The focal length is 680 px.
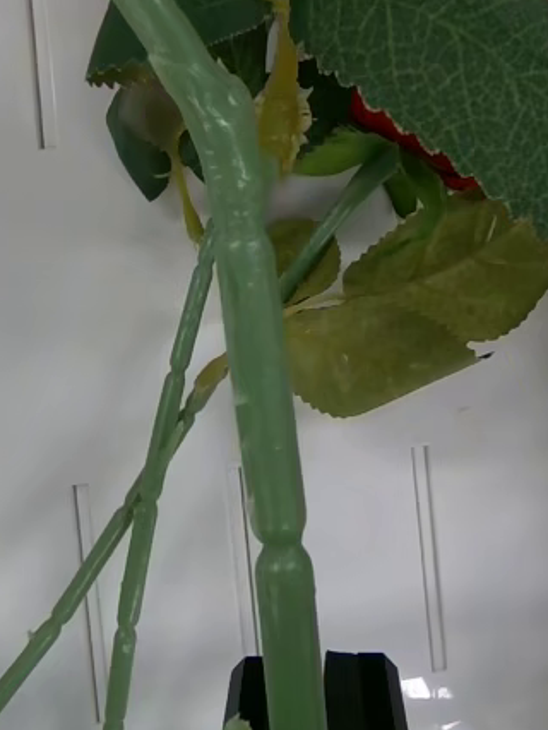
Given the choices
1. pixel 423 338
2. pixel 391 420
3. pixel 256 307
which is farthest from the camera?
pixel 391 420

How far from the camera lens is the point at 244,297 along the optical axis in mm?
73

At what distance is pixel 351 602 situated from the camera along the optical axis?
22.0cm

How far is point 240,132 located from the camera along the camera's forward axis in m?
0.073

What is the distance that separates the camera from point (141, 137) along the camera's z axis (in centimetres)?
18.4

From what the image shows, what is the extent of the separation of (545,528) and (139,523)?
0.438 ft

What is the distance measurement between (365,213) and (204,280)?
5.6 centimetres

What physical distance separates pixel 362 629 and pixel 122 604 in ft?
0.252

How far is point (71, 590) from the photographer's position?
0.211 metres

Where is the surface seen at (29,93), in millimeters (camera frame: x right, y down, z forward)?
(-76, -85, 209)

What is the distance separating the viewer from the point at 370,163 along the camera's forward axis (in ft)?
0.593

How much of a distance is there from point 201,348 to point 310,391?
1.81 inches

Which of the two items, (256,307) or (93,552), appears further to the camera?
(93,552)

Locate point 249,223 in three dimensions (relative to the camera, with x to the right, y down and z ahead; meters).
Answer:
(-0.003, -0.015, 0.073)

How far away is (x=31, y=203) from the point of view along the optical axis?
0.210m

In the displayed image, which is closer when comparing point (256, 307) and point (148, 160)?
point (256, 307)

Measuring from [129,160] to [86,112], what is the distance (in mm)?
32

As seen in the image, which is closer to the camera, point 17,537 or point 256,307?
point 256,307

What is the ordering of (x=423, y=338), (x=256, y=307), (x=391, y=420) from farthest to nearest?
(x=391, y=420), (x=423, y=338), (x=256, y=307)

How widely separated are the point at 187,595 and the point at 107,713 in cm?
4.1

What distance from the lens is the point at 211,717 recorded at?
21.8 centimetres

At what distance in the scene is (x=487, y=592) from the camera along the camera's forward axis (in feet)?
0.732

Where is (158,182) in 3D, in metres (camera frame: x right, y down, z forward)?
(-0.033, -0.053, 0.193)
